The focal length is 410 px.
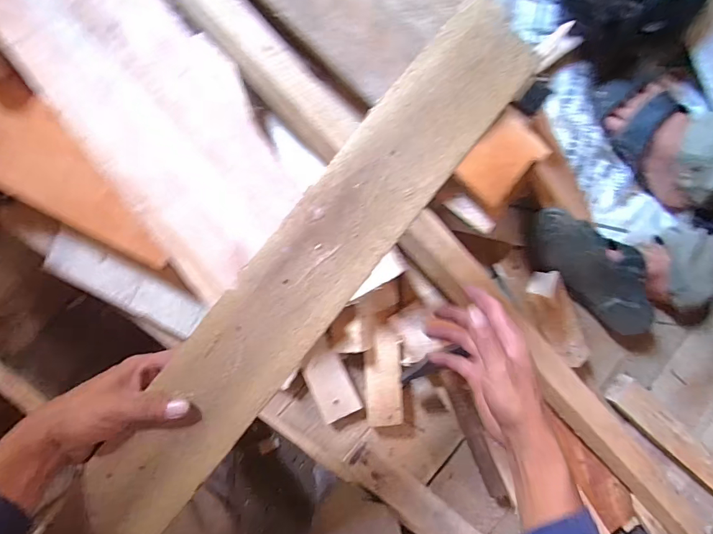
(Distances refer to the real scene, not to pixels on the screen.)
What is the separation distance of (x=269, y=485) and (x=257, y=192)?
2.978 ft

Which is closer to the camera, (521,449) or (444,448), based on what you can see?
(521,449)

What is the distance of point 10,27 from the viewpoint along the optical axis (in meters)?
0.480

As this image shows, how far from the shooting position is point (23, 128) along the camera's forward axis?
50.3cm

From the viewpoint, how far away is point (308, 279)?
0.351m

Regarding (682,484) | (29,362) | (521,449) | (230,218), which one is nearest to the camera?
(521,449)

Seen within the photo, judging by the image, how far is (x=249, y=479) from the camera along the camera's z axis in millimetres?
1100

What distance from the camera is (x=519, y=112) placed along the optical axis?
22.13 inches

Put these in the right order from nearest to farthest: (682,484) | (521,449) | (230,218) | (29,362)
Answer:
(521,449), (230,218), (682,484), (29,362)

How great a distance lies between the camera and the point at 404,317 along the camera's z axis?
62.6 centimetres

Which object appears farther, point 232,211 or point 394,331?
point 394,331

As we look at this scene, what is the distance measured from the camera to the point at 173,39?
1.661 ft

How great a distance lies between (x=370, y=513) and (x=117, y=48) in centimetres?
69.0

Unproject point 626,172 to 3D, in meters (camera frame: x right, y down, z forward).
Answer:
(0.463, -0.161, 0.688)

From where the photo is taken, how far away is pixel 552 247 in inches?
25.44

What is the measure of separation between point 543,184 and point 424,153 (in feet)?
1.160

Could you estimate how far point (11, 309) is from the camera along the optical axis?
0.883 metres

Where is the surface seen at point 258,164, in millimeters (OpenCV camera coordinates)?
(-121, -126, 517)

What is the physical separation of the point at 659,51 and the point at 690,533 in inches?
30.99

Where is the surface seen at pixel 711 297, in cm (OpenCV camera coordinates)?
(61.8, 5.4, 68.3)

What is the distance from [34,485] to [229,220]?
1.007 ft

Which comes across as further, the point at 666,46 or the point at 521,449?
the point at 666,46

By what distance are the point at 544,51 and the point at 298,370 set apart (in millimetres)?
643
